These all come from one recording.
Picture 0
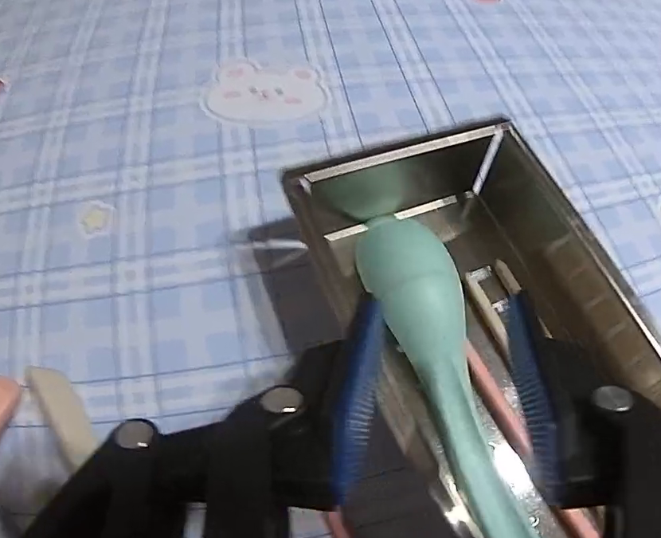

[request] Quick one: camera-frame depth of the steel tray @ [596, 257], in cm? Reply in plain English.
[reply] Relative to the camera, the steel tray @ [596, 257] sits at a depth of 15.5 centimetres.
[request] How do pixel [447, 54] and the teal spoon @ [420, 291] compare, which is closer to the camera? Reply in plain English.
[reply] Measured from the camera, the closer of pixel [447, 54] and the teal spoon @ [420, 291] is the teal spoon @ [420, 291].
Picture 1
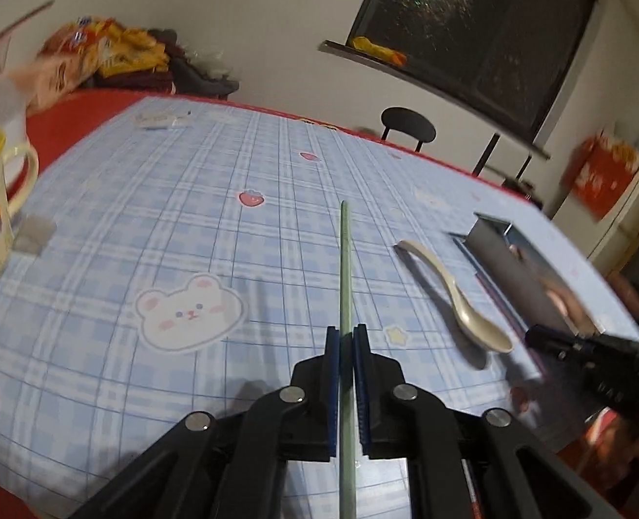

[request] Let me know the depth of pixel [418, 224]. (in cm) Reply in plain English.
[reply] The range from the camera to pixel [418, 224] is 34.4 centimetres.
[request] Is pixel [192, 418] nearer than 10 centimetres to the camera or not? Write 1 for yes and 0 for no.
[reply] 1
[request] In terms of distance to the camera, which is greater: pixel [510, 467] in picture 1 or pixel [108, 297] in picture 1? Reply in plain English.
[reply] Looking at pixel [510, 467] in picture 1 and pixel [108, 297] in picture 1, the one further back is pixel [108, 297] in picture 1.
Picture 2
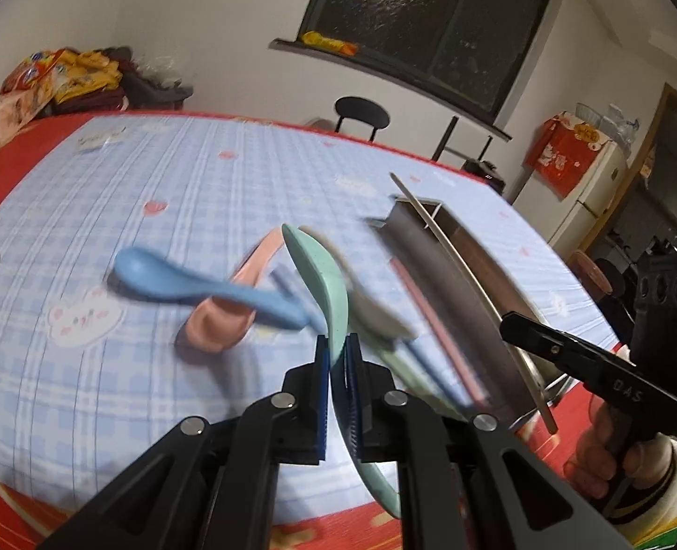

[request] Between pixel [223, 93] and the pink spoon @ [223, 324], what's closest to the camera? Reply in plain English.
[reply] When pixel [223, 93] and the pink spoon @ [223, 324] are compared by distance to the camera, the closer is the pink spoon @ [223, 324].
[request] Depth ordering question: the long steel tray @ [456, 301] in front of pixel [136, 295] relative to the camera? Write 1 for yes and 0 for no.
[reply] 0
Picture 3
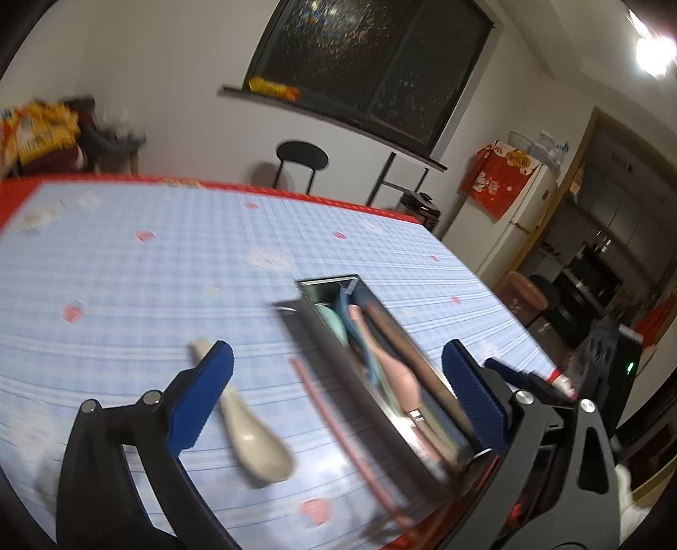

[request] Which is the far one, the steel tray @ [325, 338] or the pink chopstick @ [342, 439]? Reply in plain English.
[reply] From the camera's viewpoint, the farther of the steel tray @ [325, 338] and the pink chopstick @ [342, 439] is the steel tray.
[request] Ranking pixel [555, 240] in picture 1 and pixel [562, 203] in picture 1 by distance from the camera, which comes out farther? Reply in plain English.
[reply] Comparing pixel [562, 203] in picture 1 and pixel [555, 240] in picture 1, the more distant object is pixel [562, 203] in picture 1.
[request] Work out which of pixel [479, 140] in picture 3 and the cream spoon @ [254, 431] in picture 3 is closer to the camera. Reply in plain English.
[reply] Between pixel [479, 140] in picture 3 and the cream spoon @ [254, 431] in picture 3, the lens is nearest to the cream spoon @ [254, 431] in picture 3.
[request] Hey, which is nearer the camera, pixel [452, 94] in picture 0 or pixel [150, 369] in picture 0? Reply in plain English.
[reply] Of pixel [452, 94] in picture 0 and pixel [150, 369] in picture 0, the camera is closer to pixel [150, 369] in picture 0.
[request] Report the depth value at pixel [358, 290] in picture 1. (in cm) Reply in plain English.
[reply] The camera sees pixel [358, 290] in picture 1 at a depth of 22.4 centimetres.
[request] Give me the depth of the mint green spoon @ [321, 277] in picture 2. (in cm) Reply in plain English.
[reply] The mint green spoon @ [321, 277] in picture 2 is at a depth of 12.2 centimetres.
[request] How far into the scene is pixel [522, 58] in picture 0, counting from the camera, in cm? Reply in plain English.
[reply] The camera is separated from pixel [522, 58] in picture 0 by 26.7 centimetres.
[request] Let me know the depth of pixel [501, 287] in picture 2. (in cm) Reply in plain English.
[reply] The distance between the lens and pixel [501, 287] in picture 2 is 30.0 centimetres.
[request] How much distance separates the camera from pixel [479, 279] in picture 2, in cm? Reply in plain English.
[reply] The depth at pixel [479, 279] in picture 2 is 32.6 centimetres.
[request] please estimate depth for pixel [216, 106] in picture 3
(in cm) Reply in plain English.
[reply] The depth at pixel [216, 106] in picture 3 is 89.6 centimetres.
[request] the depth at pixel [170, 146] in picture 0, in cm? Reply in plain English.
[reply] The distance between the camera and pixel [170, 146] in picture 0 comes out to 22.5 centimetres.
